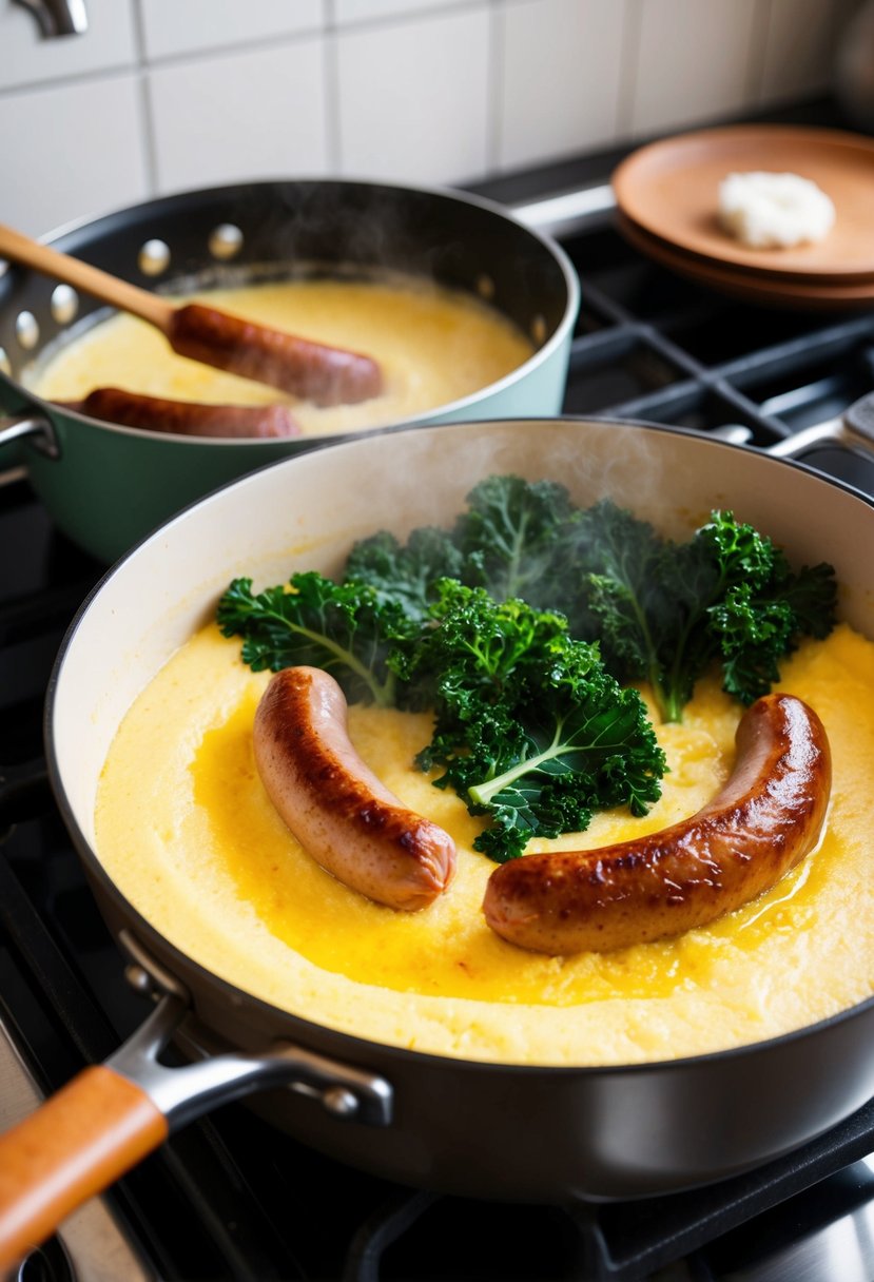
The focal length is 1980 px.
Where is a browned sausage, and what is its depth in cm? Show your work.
Position in the image: (681, 850)
Edge pixels: (511, 943), (830, 763)
Size in the image = √((830 - 511)² + (943 - 763)²) = 366 px
True size ≈ 12.2 cm
Depth = focal length × true size / size in the image = 1980 × 12.2 / 366 = 66.0 cm
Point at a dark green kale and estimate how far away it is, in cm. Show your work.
Position in the image: (528, 721)
Edge pixels: (433, 610), (634, 813)
Size in the image = √((634 - 433)² + (813 - 610)²) = 286 px
True size ≈ 10.7 cm
Depth = focal length × true size / size in the image = 1980 × 10.7 / 286 = 74.1 cm
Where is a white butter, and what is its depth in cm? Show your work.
Position in the image: (774, 209)
Edge pixels: (719, 202), (833, 217)
Size in the image = √((833 - 719)² + (217 - 202)²) = 115 px
True size ≈ 6.1 cm
Depth = focal length × true size / size in the image = 1980 × 6.1 / 115 = 105.0 cm
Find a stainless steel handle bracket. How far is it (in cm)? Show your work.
Position in the image: (232, 1064)
Edge pixels: (137, 1031), (391, 1115)
Size in the image = √((391 - 137)² + (1115 - 1031)²) = 268 px
True size ≈ 7.9 cm
Depth = focal length × true size / size in the image = 1980 × 7.9 / 268 = 58.4 cm
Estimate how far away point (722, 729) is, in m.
0.777
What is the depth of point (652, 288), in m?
1.140
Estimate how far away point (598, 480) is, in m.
0.842
